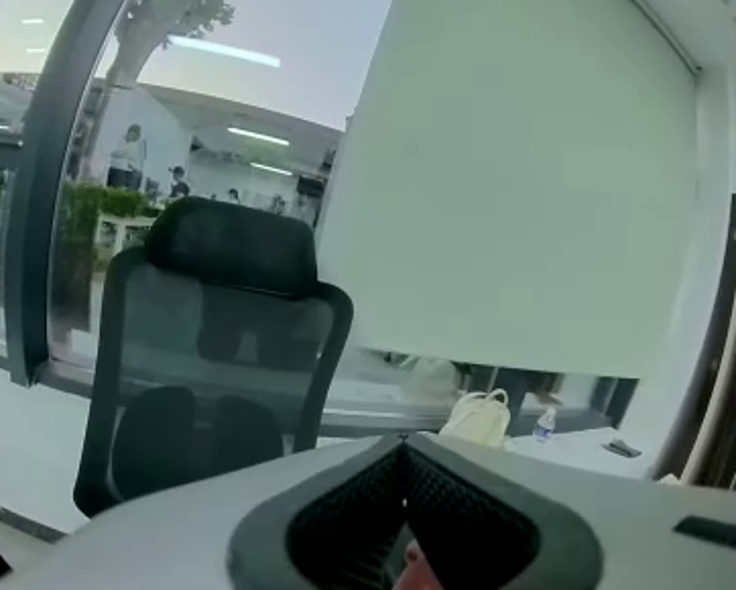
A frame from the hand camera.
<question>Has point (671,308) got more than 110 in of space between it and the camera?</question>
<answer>No</answer>
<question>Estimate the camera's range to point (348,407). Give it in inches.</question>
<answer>41.7 in</answer>
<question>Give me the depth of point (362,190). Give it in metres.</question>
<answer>0.753 m</answer>
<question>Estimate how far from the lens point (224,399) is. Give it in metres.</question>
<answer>0.556 m</answer>
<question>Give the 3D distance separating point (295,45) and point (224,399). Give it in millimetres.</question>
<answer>858 mm</answer>
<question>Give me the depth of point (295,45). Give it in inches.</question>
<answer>26.2 in</answer>
